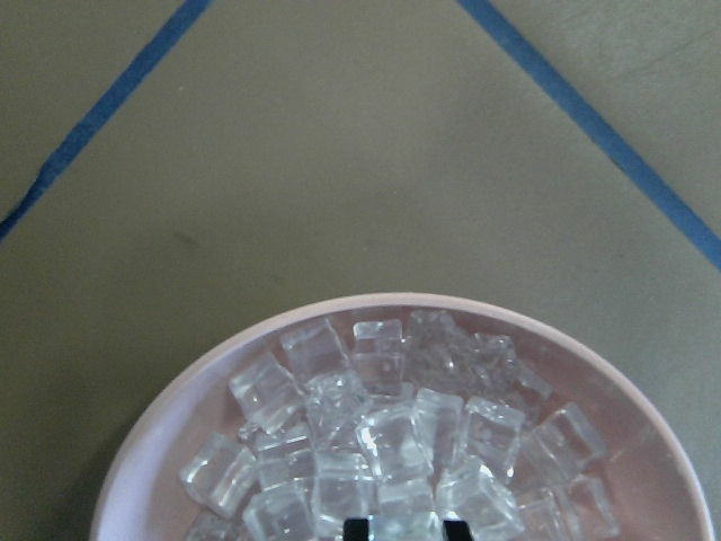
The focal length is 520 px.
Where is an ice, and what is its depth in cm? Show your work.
Pixel: (219, 476)
Edge pixels: (200, 502), (238, 443)
Size in the image = √((238 − 200)² + (502 − 443)²) = 70 px
Real size ≈ 2.8 cm
Distance from the camera = focal length × real size / size in the image = 520 × 2.8 / 70 = 20.8 cm
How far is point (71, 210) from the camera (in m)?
0.25
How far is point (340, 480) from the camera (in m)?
0.20
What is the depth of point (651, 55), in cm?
23.8
